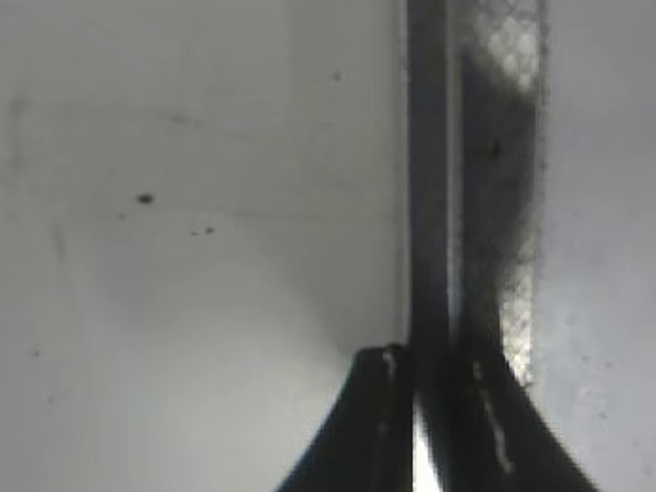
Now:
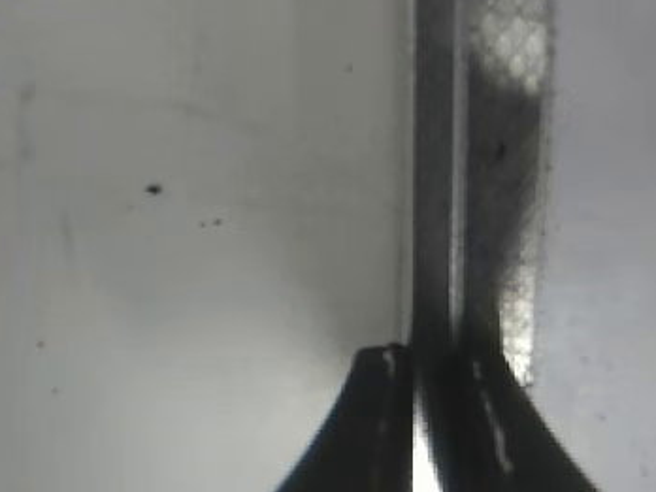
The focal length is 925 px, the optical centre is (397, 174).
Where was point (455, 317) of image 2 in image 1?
[453, 317]
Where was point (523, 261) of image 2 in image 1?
[520, 260]
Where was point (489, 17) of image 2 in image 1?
[481, 17]
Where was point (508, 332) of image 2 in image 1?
[506, 332]
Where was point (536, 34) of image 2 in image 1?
[528, 33]
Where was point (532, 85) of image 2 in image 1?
[525, 84]
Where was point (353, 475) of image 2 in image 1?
on the gripper
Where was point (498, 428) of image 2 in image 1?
on the gripper
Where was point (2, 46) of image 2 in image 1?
[6, 51]
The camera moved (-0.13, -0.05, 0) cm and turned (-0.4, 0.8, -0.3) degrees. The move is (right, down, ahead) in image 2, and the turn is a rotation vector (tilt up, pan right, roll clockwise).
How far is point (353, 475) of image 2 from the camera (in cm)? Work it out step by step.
In image 1: it moves with the camera, so can't triangulate
Estimated depth ≈ 8.7 cm
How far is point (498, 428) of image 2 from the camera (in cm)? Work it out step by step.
In image 1: it moves with the camera, so can't triangulate
Estimated depth ≈ 9.5 cm
